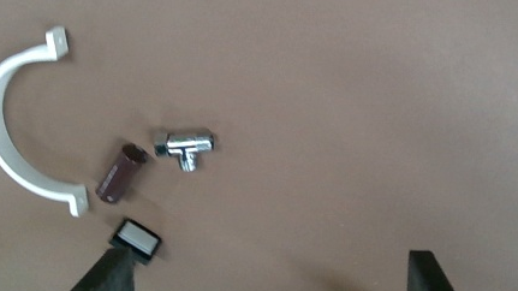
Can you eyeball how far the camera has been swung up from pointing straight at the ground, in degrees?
24 degrees

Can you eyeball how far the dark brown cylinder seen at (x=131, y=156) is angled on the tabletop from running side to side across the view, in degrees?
58 degrees

